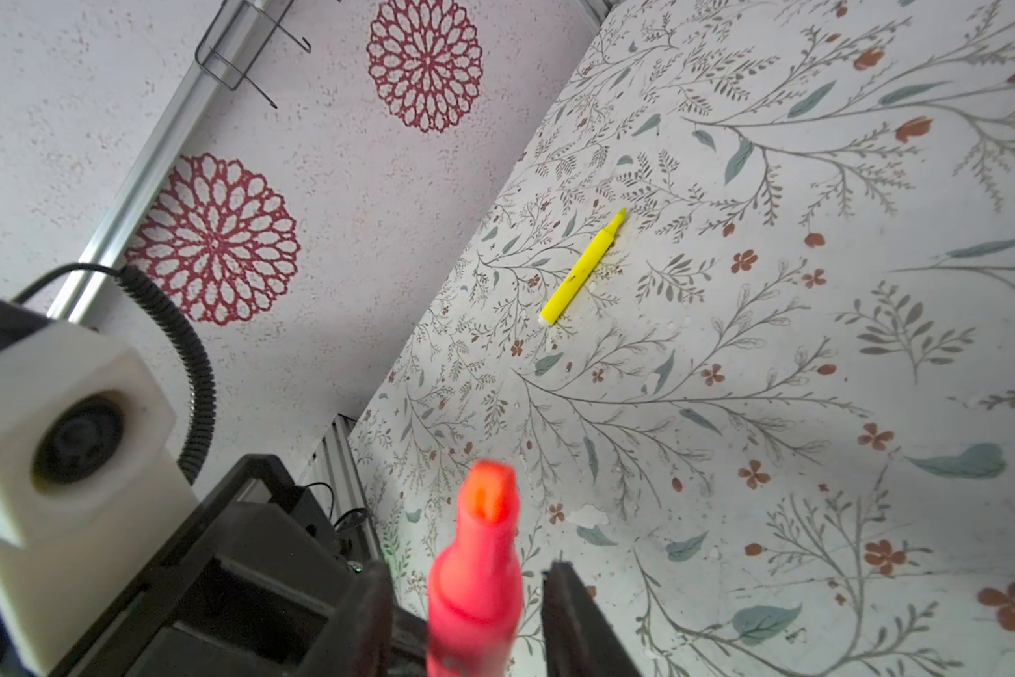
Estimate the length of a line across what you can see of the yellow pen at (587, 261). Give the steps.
Real size ≈ 12.5 cm
Edges: (543, 324), (626, 208)
Size in pixels = √((626 - 543)² + (324 - 208)²) = 143 px
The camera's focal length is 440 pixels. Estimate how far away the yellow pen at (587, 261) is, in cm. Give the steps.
Depth = focal length · real size / size in pixels = 440 · 12.5 / 143 = 38.5 cm
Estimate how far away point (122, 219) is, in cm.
51.2
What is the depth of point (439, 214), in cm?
68.8
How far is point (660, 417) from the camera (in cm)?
29.1
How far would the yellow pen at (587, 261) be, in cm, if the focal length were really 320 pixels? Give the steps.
Depth = focal length · real size / size in pixels = 320 · 12.5 / 143 = 28.0 cm
